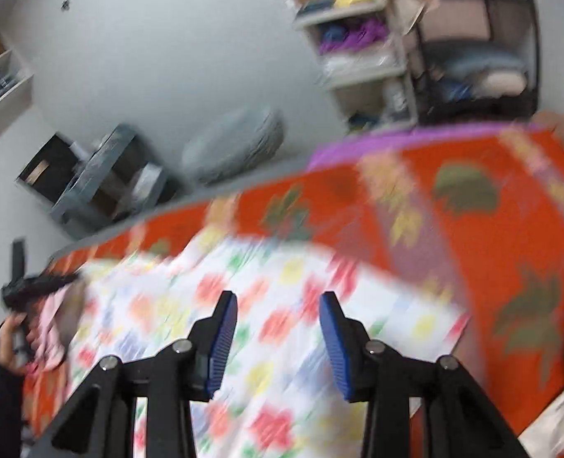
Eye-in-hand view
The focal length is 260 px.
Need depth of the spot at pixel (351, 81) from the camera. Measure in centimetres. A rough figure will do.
75 centimetres, roughly.
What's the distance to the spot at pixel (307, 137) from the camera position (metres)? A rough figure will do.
Maybe 1.16 metres.
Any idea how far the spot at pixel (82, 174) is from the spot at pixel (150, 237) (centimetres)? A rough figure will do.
Looks like 62 centimetres.
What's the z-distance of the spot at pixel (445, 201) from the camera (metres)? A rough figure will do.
Somewhere near 0.26 metres.
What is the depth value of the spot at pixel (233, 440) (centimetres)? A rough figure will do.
19 centimetres, roughly.
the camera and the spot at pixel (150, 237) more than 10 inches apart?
yes
